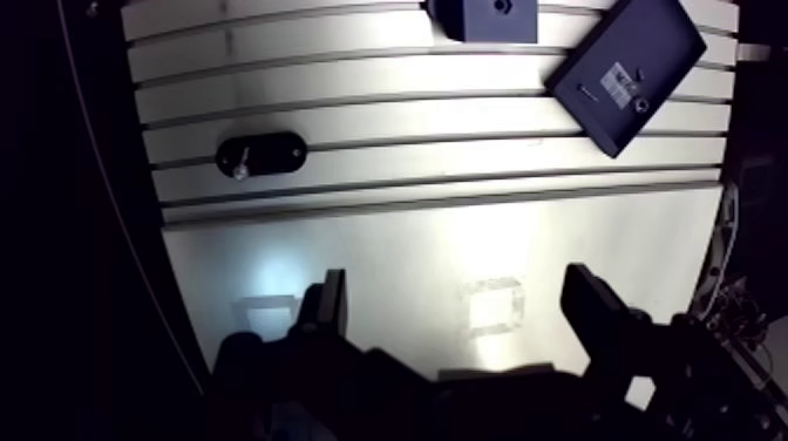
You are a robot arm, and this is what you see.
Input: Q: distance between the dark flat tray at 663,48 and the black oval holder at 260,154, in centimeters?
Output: 51 centimeters
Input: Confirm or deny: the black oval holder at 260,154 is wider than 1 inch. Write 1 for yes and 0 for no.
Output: 1
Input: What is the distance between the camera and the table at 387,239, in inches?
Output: Roughly 21 inches from the viewpoint.
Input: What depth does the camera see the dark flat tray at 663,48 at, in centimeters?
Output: Approximately 45 centimeters.
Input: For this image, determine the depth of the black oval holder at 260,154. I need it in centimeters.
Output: The camera is 48 centimeters from the black oval holder at 260,154.
